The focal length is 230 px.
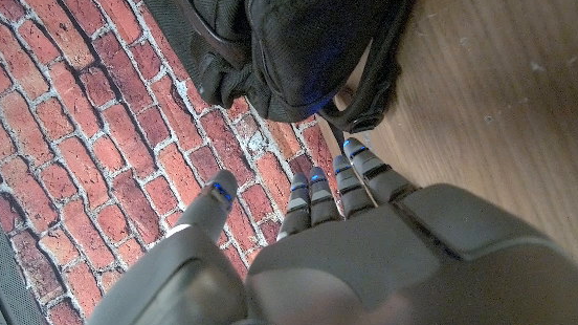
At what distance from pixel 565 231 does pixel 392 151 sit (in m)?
0.159

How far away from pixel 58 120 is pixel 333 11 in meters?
0.777

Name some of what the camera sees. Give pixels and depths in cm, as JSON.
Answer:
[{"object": "backpack", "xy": [295, 34], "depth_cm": 9.1}]

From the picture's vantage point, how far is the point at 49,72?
0.581m

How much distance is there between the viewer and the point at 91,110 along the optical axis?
0.589 metres

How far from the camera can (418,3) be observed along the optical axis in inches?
6.11

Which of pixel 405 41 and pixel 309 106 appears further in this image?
pixel 405 41

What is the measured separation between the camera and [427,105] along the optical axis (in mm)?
185

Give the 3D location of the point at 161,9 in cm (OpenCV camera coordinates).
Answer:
(-13.4, -14.8, 24.8)

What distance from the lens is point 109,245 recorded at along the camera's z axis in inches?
23.43

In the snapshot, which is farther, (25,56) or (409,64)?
(25,56)

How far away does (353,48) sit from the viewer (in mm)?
124

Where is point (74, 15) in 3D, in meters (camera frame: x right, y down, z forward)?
(-0.514, -0.325, 0.566)

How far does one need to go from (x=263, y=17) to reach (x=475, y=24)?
11.9 centimetres

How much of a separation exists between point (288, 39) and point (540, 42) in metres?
0.111

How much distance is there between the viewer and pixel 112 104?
1.941ft

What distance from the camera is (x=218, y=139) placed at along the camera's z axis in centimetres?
59.7
